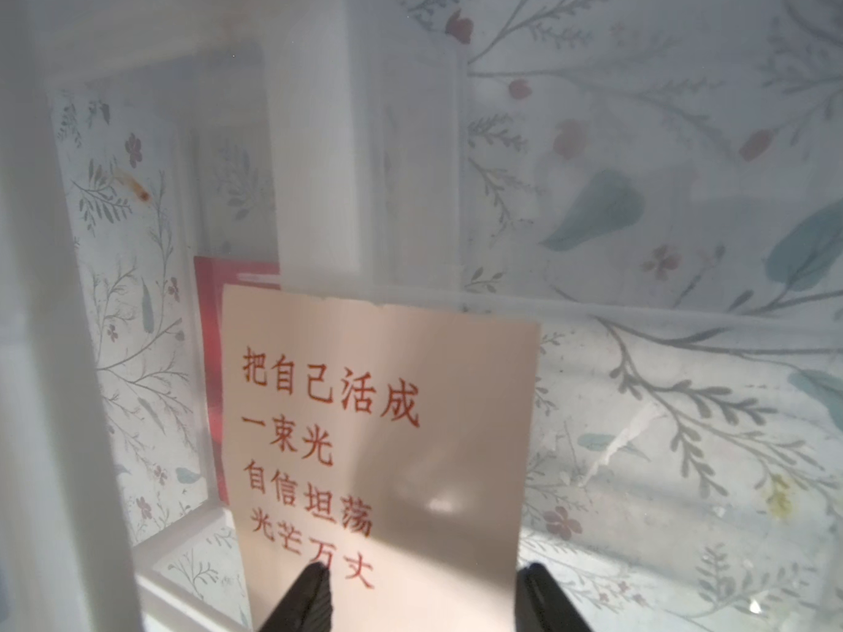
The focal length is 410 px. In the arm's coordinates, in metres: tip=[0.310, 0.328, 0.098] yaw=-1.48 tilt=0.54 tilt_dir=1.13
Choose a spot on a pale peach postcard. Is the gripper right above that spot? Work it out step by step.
Pale peach postcard: at (380, 475)
Where the gripper would land: (442, 573)
Gap right in the image ~ -0.017 m
Gap up in the image ~ 0.020 m
Image right, in the arm's axes = (cos(yaw), sin(yaw)) = (cos(-1.48), sin(-1.48)) = (0.091, -0.996)
Image up, in the arm's axes = (-sin(yaw), cos(yaw)) = (0.996, 0.091)
Move = gap right * image right + gap up * image up = -0.017 * (0.091, -0.996) + 0.020 * (0.996, 0.091) = (0.018, 0.019) m
Goal = tip + move = (0.310, 0.328) + (0.018, 0.019) = (0.328, 0.347) m
Length of the move = sqrt(0.018**2 + 0.019**2) = 0.026 m
Lined up (within 0.02 m)? 0.026 >= 0.02, so no
